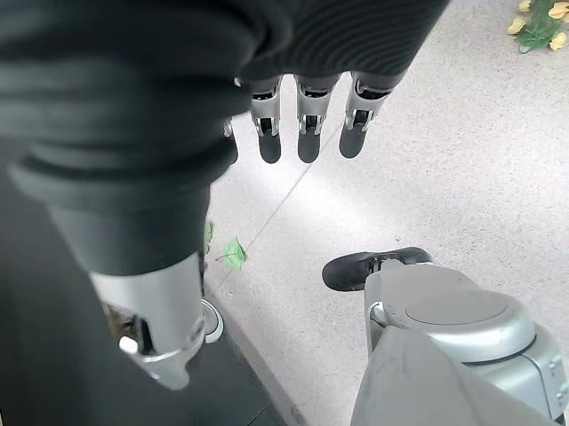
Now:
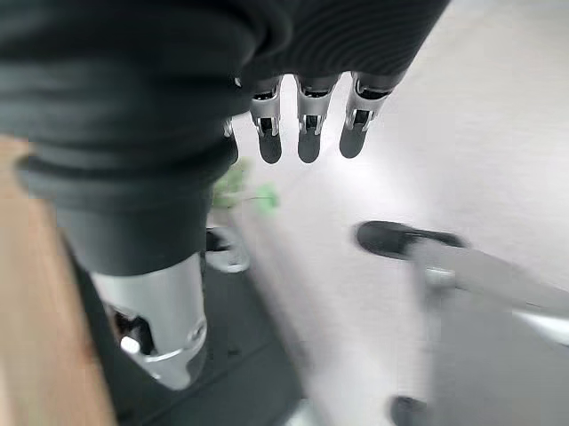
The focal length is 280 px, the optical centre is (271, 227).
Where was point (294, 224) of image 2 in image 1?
[257, 274]
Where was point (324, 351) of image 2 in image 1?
[319, 403]
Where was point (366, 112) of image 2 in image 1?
on the gripper
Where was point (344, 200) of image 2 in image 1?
[296, 239]
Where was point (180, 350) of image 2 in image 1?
on the gripper
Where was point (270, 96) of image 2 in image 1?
on the gripper
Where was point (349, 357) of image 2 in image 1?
[345, 401]
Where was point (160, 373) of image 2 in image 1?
on the gripper
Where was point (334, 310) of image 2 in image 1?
[316, 353]
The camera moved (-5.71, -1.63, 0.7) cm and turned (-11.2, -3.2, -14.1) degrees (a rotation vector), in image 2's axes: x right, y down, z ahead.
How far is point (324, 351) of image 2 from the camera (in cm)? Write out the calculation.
Same point in image 1: (319, 403)
Lens distortion: small
Without the rotation = (319, 403) rotated by (11.2, 3.2, 14.1) degrees = (295, 343)
Disparity in x = 295 - 324 = -29 px
Pixels from centre = 295 - 271 = 24 px
Depth = (focal length * move right - pixels from centre * move ahead) / disparity = (280 * (-5.71) - 24 * 0.7) / (-29) = (-1598.8 - 16.8) / (-29) = -1615.6 / (-29) = 55.7 cm
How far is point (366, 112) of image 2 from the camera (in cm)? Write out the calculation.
Same point in image 1: it moves with the camera, so can't triangulate
Depth by eye: about 14.6 cm
